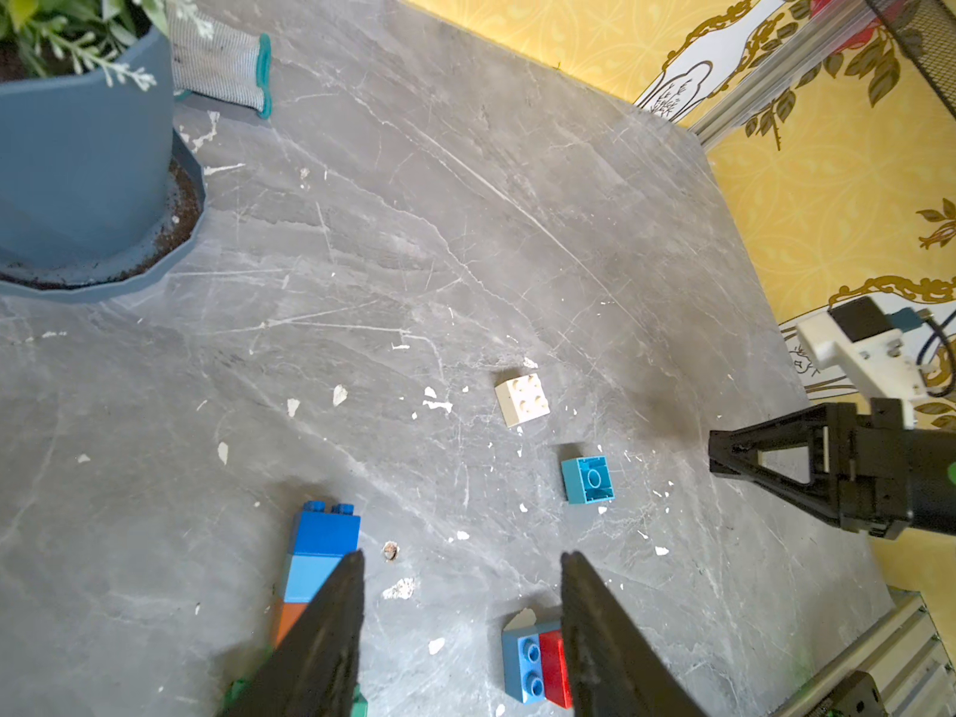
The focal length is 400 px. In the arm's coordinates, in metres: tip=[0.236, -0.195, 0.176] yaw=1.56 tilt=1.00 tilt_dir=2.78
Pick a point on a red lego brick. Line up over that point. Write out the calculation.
Red lego brick: at (551, 670)
Spot straight below the gripper: (321, 559)
Error right in the image: about 0.138 m
Error up in the image: about -0.059 m
Image right, in the arm's axes = (cos(yaw), sin(yaw)) = (cos(1.56), sin(1.56)) = (0.011, 1.000)
Image up, in the arm's axes = (-sin(yaw), cos(yaw)) = (-1.000, 0.011)
Move = error right * image right + error up * image up = 0.138 * (0.011, 1.000) + (-0.059) * (-1.000, 0.011) = (0.061, 0.137) m
New position = tip + move = (0.236, -0.195) + (0.061, 0.137) = (0.297, -0.058) m
Length of the move = sqrt(0.061^2 + 0.137^2) = 0.150 m
Already lined up (within 0.02 m)? 0.150 >= 0.02, so no
